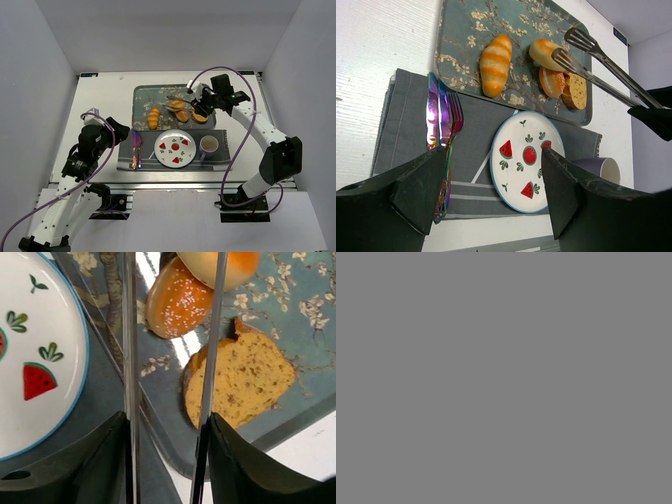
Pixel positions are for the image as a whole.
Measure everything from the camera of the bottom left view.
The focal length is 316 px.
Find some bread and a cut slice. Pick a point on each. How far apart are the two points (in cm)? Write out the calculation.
Bread: at (179, 299), depth ≈ 26.2 cm
Cut slice: at (245, 379), depth ≈ 30.4 cm
Difference across the image ≈ 9.2 cm
Depth difference = 30.4 - 26.2 = 4.2 cm
Total distance = √(difference across the image² + depth difference²) = √(9.2² + 4.2²) = 10.1 cm
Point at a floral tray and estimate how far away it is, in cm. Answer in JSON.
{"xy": [326, 259], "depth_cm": 33.5}
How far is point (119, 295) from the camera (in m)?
0.299
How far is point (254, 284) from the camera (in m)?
0.321
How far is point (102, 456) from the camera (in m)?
0.097
